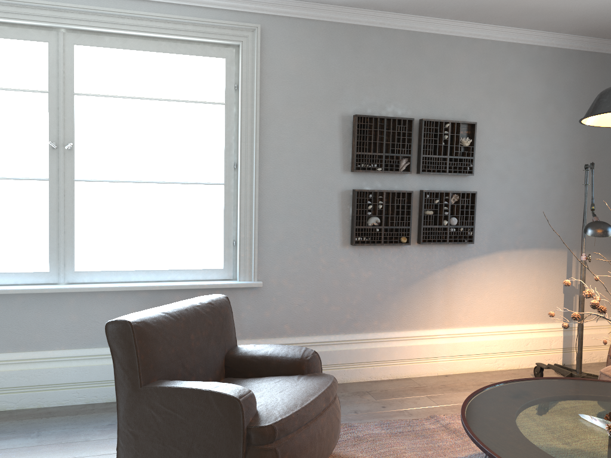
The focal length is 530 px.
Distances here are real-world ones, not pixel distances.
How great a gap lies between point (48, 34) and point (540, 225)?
3.93 meters

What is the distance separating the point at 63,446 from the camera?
2854 millimetres

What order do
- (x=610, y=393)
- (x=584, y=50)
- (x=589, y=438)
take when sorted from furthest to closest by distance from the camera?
(x=584, y=50), (x=610, y=393), (x=589, y=438)

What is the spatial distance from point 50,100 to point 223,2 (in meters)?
1.31

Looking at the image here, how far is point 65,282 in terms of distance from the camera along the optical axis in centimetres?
348

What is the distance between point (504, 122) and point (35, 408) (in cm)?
397

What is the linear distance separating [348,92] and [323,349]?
6.25 feet

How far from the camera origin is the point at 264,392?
251 centimetres

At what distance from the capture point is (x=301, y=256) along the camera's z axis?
385cm

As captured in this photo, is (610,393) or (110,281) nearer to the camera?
(610,393)

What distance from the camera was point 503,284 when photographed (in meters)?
4.33

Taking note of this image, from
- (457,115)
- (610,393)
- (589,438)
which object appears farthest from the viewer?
(457,115)

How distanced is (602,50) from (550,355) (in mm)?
2612

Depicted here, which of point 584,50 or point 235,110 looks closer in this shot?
point 235,110

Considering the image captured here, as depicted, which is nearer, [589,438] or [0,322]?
[589,438]

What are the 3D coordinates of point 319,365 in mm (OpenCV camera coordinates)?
(75, 747, 2816)

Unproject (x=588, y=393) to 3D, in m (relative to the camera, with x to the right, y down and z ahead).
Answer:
(1.29, 0.77, 2.41)

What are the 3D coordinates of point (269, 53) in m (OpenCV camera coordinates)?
(-0.25, -1.21, 3.72)

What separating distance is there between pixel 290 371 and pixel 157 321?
73 centimetres

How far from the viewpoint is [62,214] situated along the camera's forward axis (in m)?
3.43

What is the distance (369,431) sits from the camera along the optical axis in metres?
3.01

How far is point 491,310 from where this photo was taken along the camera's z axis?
4306 millimetres

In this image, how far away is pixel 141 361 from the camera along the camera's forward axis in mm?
2380
